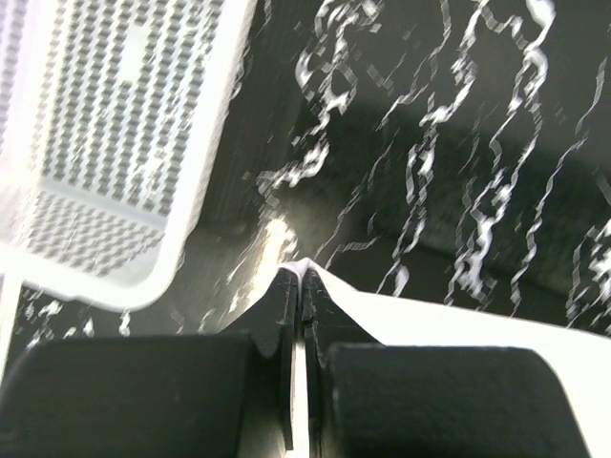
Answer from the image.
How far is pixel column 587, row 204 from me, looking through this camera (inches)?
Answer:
11.3 inches
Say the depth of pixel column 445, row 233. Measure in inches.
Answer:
12.0 inches
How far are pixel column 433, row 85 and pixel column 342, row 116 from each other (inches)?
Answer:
3.0 inches
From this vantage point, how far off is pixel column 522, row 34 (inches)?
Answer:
11.1 inches
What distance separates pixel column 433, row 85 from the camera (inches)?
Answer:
11.6 inches
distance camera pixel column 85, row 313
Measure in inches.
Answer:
14.1 inches
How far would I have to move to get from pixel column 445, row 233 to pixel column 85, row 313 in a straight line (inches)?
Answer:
13.4 inches
